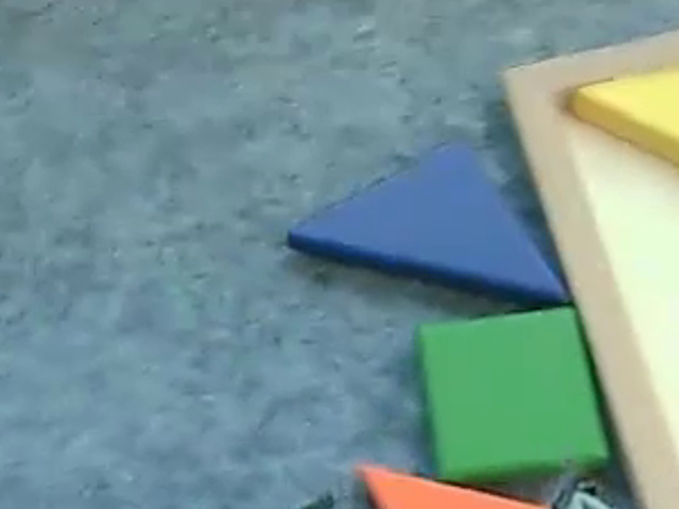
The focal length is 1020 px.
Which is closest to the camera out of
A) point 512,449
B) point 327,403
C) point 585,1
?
point 512,449

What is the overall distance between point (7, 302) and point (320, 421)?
8.2 centimetres

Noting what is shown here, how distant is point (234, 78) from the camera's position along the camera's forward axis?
0.27 m

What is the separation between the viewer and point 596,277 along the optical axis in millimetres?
229

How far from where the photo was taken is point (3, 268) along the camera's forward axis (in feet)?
0.83

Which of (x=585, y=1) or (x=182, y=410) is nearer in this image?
(x=182, y=410)

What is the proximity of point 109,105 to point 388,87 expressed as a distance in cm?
7.2

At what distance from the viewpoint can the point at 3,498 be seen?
224 millimetres

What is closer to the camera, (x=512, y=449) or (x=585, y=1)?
(x=512, y=449)

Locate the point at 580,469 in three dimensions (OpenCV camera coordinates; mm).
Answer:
(50, 44, 206)

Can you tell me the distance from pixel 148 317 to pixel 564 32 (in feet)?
0.42

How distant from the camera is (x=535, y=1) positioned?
27.5cm

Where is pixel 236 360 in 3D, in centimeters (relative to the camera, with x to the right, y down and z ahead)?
(-2.4, 2.4, 23.4)

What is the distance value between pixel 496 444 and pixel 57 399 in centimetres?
10.0

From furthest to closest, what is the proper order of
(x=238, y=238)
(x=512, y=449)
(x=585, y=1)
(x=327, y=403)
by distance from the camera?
(x=585, y=1) > (x=238, y=238) > (x=327, y=403) > (x=512, y=449)

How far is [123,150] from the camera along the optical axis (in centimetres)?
26.7

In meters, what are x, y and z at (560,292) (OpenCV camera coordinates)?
(0.049, 0.008, 0.225)

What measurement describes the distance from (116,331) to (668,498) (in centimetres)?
12.9

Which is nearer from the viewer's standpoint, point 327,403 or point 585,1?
point 327,403

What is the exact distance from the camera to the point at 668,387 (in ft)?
0.70

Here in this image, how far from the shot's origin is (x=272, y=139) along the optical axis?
0.863 feet

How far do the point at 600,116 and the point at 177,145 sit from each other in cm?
10.5

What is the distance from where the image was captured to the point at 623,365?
8.48 inches
